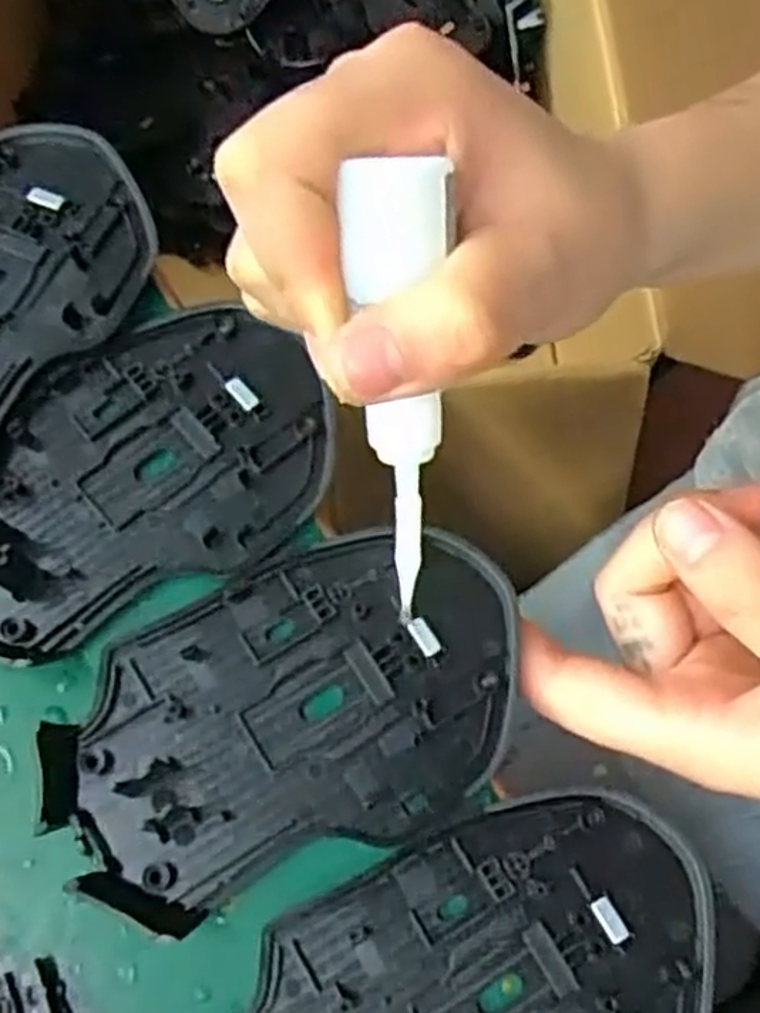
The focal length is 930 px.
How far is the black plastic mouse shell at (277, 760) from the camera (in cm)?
21.8
